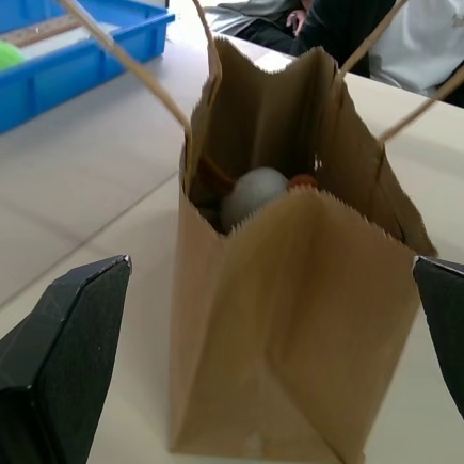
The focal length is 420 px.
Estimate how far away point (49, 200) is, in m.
0.361
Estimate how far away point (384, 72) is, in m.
0.971
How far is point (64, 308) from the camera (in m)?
0.070
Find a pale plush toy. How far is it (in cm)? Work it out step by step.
Location: (254, 193)
Edges: (221, 214), (280, 173)
Size in pixels = √((280 − 221)² + (214 − 173)²) = 72 px
Actual size ≈ 4.9 cm
Distance from the camera = focal length × actual size / size in pixels = 420 × 4.9 / 72 = 28.6 cm
